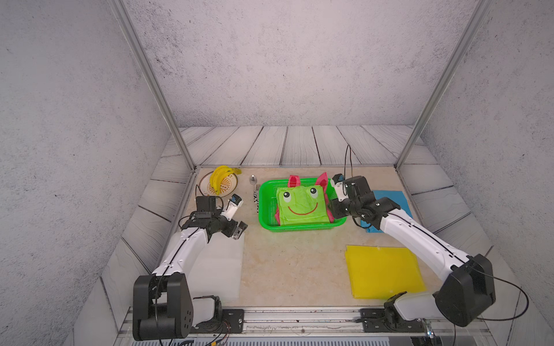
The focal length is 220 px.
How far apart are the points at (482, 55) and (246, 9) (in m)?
0.81
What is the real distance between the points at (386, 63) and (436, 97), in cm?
27.7
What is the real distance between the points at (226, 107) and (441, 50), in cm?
89.4
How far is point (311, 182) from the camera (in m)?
1.05
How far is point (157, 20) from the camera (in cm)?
75.4
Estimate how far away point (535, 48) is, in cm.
58.2
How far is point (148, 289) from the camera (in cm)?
41.6
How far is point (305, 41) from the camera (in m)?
0.81
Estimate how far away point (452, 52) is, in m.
0.82
